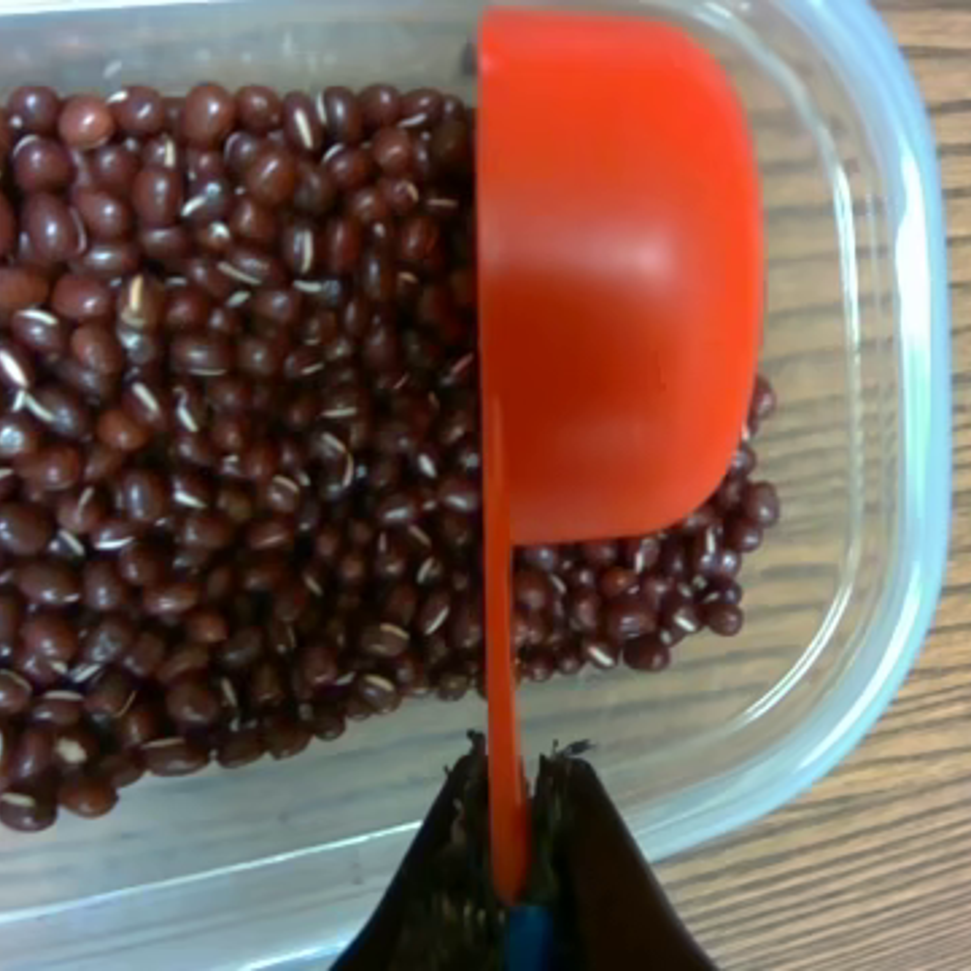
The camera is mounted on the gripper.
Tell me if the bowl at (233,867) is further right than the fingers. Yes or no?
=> No
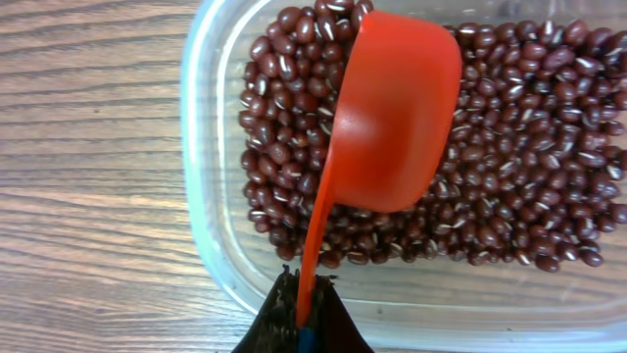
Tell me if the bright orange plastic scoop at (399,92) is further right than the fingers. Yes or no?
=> Yes
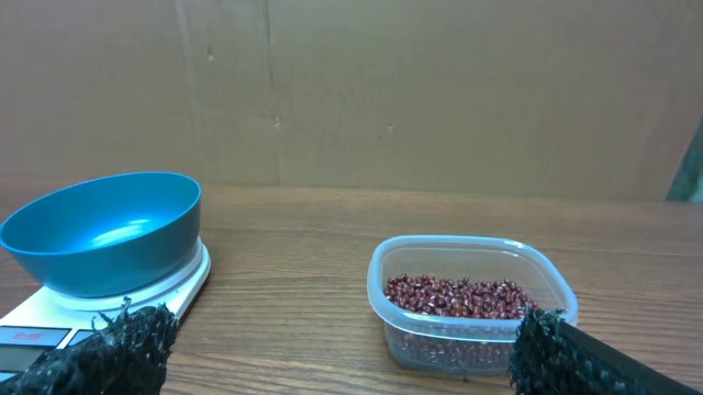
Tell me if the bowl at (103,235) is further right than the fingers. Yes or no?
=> No
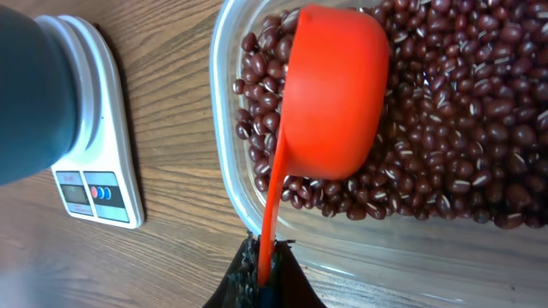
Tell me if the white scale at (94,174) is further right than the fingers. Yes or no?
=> No
